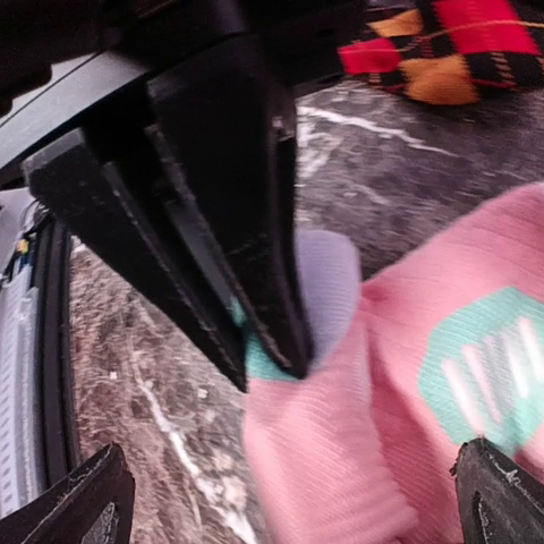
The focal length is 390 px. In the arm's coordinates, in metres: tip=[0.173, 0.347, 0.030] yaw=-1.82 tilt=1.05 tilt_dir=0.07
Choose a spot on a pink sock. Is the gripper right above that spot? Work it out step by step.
Pink sock: pixel (517, 333)
Going straight down, the gripper lands at: (297, 469)
Gap right in the image ≈ 0.061 m
Gap up in the image ≈ 0.031 m
Image right, in the arm's axes = (cos(yaw), sin(yaw)) = (cos(-1.82), sin(-1.82)) = (-0.247, -0.969)
Image up, in the arm's axes = (-sin(yaw), cos(yaw)) = (0.969, -0.247)
Move = gap right × image right + gap up × image up = 0.061 × (-0.247, -0.969) + 0.031 × (0.969, -0.247) = (0.015, -0.067) m
Goal = tip + move = (0.173, 0.347) + (0.015, -0.067) = (0.188, 0.280) m
Length of the move = √(0.015² + (-0.067)²) = 0.069 m
Lined up (within 0.02 m)? 0.069 ≥ 0.02, so no
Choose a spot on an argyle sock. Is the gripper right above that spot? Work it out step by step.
Argyle sock: pixel (441, 51)
Going straight down, the gripper lands at: (297, 469)
Gap right in the image ≈ 0.073 m
Gap up in the image ≈ 0.168 m
Image right, in the arm's axes = (cos(yaw), sin(yaw)) = (cos(-1.82), sin(-1.82)) = (-0.247, -0.969)
Image up, in the arm's axes = (-sin(yaw), cos(yaw)) = (0.969, -0.247)
Move = gap right × image right + gap up × image up = 0.073 × (-0.247, -0.969) + 0.168 × (0.969, -0.247) = (0.145, -0.112) m
Goal = tip + move = (0.173, 0.347) + (0.145, -0.112) = (0.318, 0.235) m
Length of the move = √(0.145² + (-0.112)²) = 0.183 m
Lined up (within 0.02 m)? 0.183 ≥ 0.02, so no
